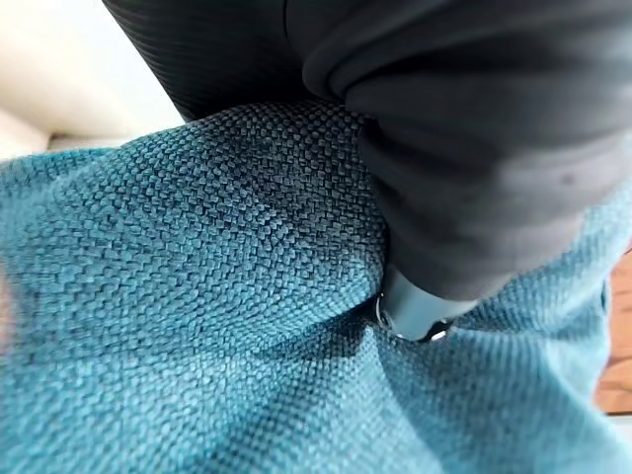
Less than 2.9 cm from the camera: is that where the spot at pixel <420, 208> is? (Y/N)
N.

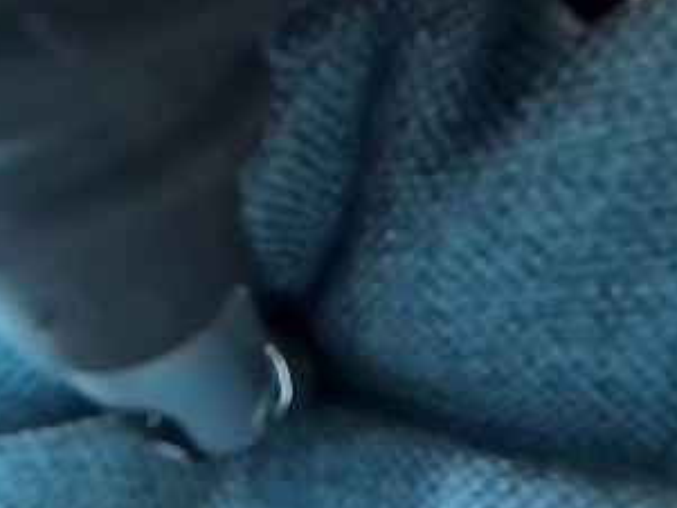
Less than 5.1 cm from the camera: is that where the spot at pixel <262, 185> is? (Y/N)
N.

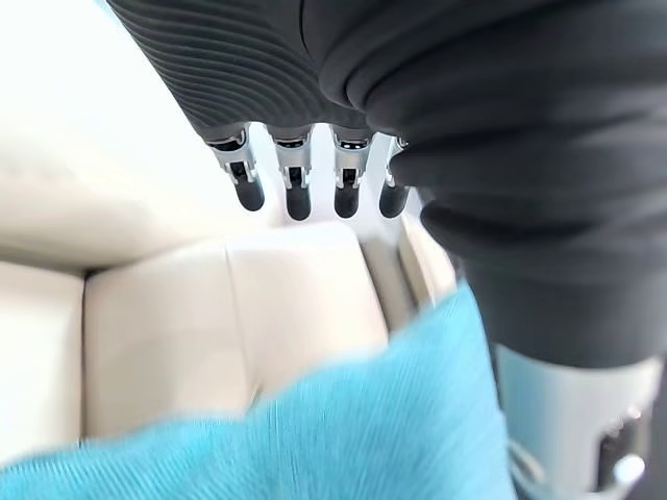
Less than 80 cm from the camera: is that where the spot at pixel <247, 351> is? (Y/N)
Y.

